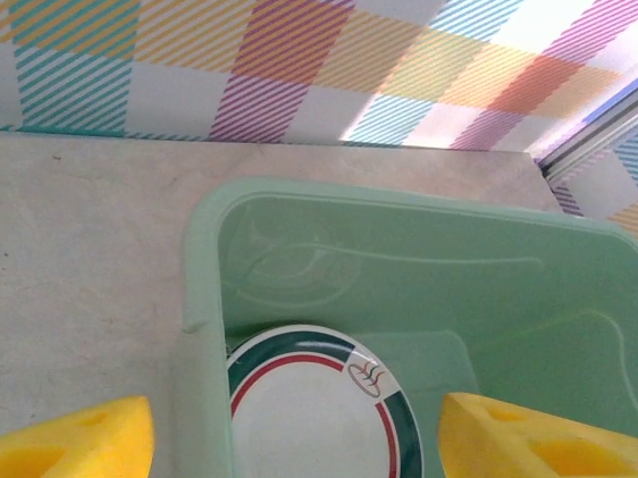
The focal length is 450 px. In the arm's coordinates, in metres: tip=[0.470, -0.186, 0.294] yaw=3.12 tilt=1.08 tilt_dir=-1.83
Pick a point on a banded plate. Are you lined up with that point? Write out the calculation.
Banded plate: pixel (320, 432)
Going straight down, the gripper lands at: (201, 466)
Offset right in the picture ≈ 0.122 m
Offset up in the picture ≈ 0.047 m
Picture right, in the arm's axes = (cos(yaw), sin(yaw)) = (cos(3.12), sin(3.12)) = (-1.000, 0.022)
Picture up, in the arm's axes = (-sin(yaw), cos(yaw)) = (-0.022, -1.000)
Move = offset right × picture right + offset up × picture up = 0.122 × (-1.000, 0.022) + 0.047 × (-0.022, -1.000) = (-0.123, -0.044) m
Target = tip + move = (0.470, -0.186) + (-0.123, -0.044) = (0.347, -0.230) m
Length of the move = √((-0.123)² + (-0.044)²) = 0.131 m
Lined up (within 0.02 m)? 0.131 ≥ 0.02, so no
